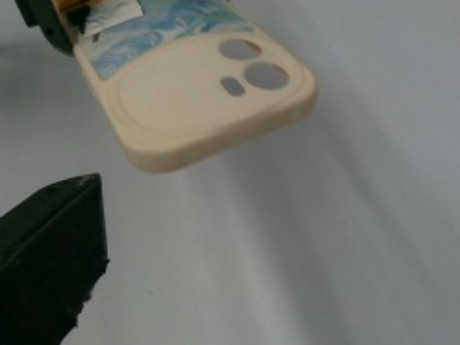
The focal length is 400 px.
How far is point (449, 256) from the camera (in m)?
0.240
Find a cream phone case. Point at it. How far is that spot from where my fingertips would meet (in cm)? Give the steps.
Where the fingertips would meet: pixel (287, 181), depth ~ 11.2 cm
Cream phone case: pixel (199, 84), depth ~ 16.0 cm
Ahead = object depth - fingertip depth = 16.0 - 11.2 = 4.8 cm
Right of the fingertips ~ -3.1 cm
Down from the fingertips ~ -3.5 cm
Total distance = sqrt(ahead**2 + right**2 + down**2) = sqrt(4.8**2 + (-3.1)**2 + (-3.5)**2) = 6.7 cm
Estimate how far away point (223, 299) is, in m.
0.238
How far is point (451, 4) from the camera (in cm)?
38.9
